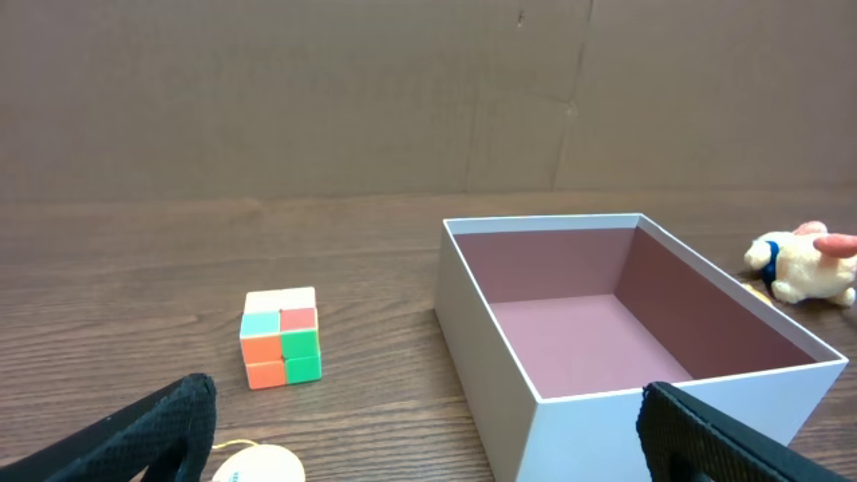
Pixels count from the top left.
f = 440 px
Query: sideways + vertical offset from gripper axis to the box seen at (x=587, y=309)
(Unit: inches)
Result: 5.9in right / 6.6in down.
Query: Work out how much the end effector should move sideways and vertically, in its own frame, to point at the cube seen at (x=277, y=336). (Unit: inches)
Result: 3.9in left / 4.3in down.
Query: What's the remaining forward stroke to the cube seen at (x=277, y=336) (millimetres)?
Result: 157mm.
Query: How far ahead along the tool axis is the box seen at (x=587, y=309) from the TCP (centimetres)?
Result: 27.5cm.
